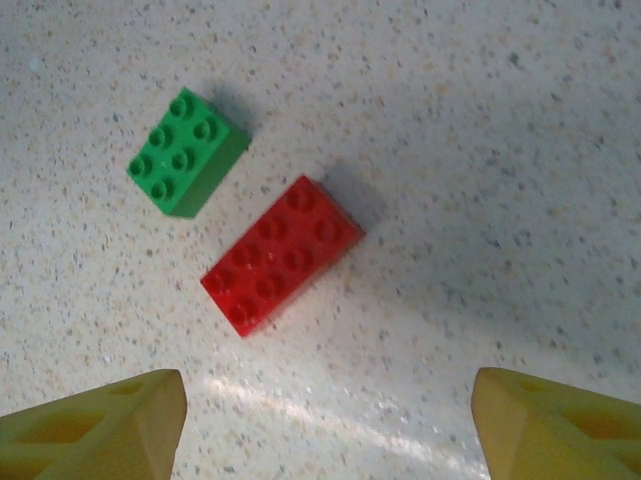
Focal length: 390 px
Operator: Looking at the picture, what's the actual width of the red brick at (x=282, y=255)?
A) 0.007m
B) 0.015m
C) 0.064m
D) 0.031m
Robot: D
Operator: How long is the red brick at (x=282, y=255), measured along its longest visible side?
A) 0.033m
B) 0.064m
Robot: B
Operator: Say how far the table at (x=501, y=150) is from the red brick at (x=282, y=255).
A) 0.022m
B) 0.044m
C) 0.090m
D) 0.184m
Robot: C
